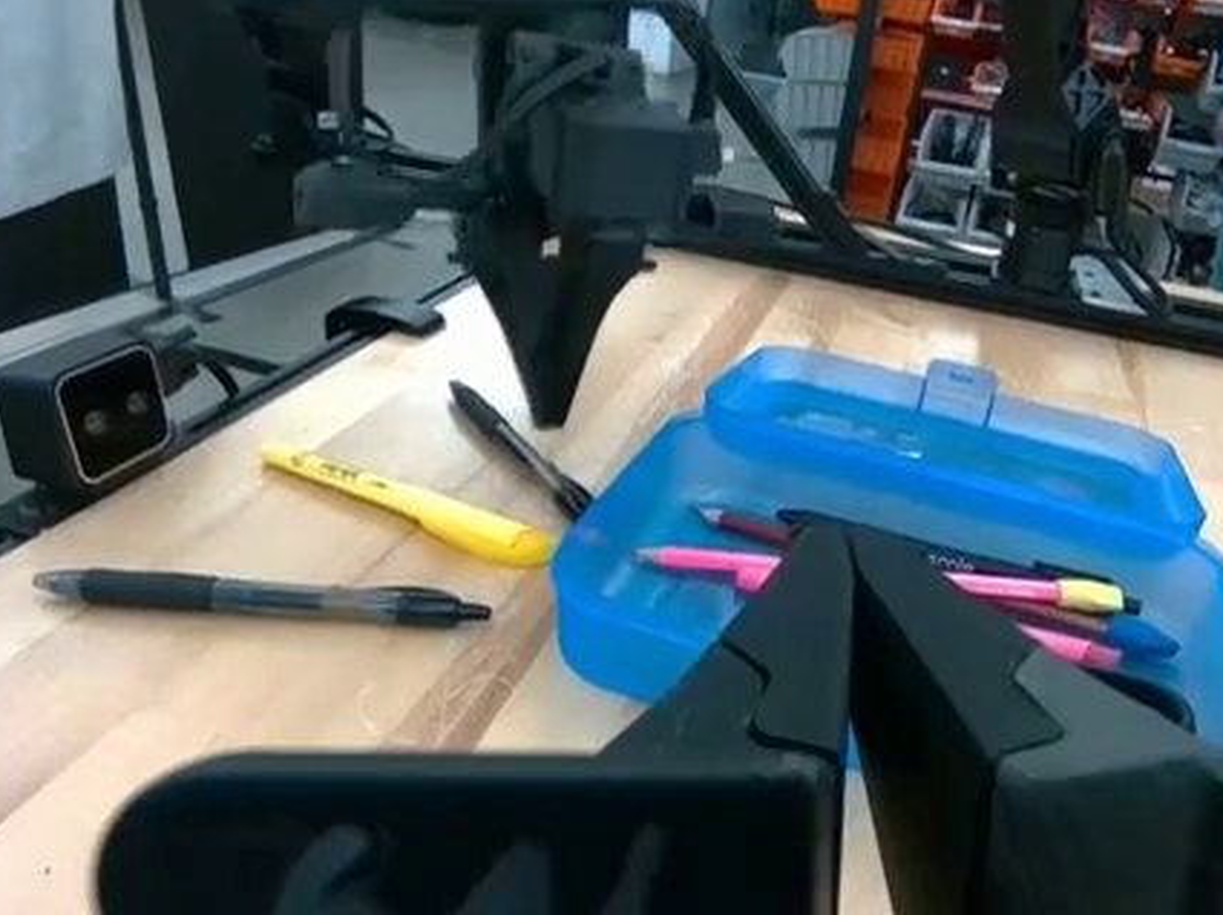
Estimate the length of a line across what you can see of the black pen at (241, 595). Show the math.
Actual size ≈ 14.6 cm
Edge pixels: (32, 583), (489, 611)
Apparent size = √((489 - 32)² + (611 - 583)²) = 458 px
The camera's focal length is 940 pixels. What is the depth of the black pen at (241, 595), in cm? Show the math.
Depth = focal length · actual size / apparent size = 940 · 14.6 / 458 = 30.0 cm
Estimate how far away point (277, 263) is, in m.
2.912
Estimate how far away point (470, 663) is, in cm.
30.0
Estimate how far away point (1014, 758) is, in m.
0.057
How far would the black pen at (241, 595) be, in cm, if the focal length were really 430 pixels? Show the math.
Depth = focal length · actual size / apparent size = 430 · 14.6 / 458 = 13.7 cm
